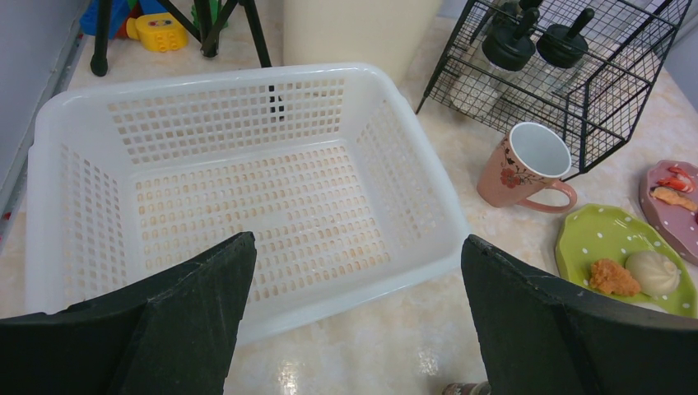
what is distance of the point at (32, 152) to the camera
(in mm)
283 mm

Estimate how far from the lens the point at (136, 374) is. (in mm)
70 mm

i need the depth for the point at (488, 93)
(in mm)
490 mm

